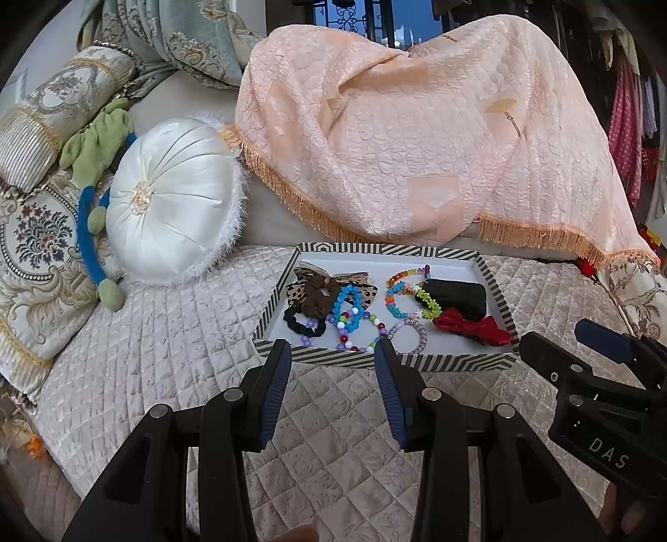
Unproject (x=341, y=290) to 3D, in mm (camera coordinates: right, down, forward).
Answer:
(10, 16, 366)

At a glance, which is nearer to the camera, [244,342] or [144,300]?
[244,342]

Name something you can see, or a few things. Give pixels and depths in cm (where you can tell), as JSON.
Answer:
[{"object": "black pouch", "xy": [456, 297], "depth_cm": 32.9}, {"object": "bead bracelets", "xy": [354, 319]}, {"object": "striped tray", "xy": [445, 362], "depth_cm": 25.9}]

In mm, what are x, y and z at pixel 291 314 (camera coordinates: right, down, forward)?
(-59, 48, 352)

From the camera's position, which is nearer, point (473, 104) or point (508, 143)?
point (508, 143)

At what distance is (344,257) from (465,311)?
23.2cm

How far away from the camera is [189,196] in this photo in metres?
0.393

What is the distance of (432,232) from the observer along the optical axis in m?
0.440

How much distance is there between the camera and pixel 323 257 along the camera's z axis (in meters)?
0.469

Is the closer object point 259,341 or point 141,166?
point 259,341

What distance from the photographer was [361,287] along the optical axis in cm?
38.8

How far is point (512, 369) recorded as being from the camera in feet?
0.848

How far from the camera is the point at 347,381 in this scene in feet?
0.916

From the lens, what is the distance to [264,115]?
1.315 ft

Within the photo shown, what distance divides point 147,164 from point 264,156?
0.842 ft

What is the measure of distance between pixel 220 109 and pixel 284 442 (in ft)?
2.034

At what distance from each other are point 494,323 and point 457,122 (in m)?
0.375

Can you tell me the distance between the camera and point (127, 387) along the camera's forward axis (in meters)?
0.256
